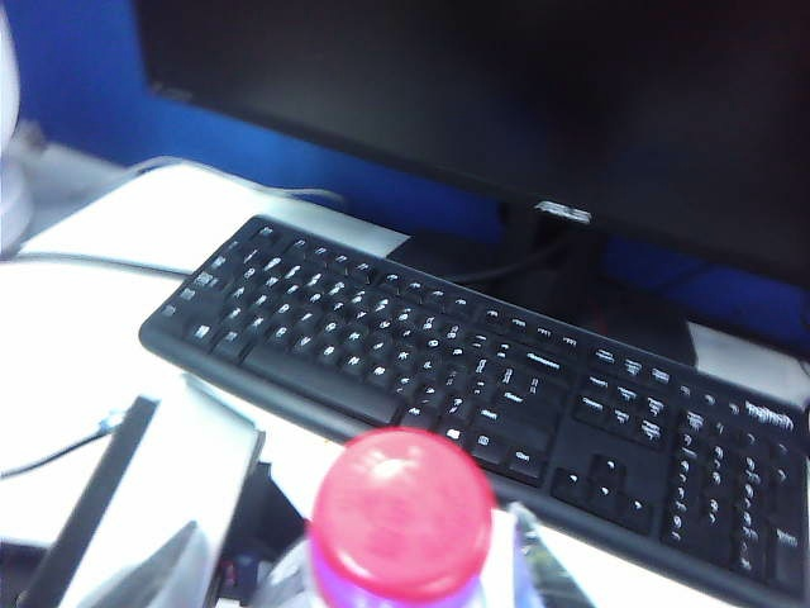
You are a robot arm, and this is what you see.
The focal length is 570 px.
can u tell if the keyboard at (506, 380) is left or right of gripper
right
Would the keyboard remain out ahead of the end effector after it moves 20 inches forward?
No
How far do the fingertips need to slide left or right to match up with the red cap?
Best guess: 0.3 inches right.
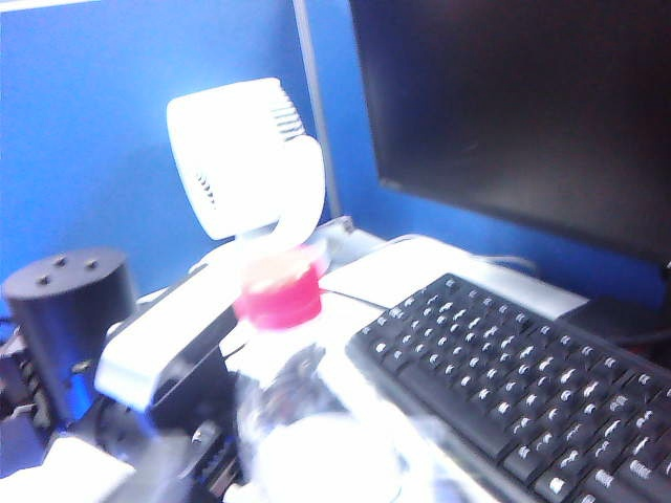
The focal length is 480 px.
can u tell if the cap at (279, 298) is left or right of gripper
left
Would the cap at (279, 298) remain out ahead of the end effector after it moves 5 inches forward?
No
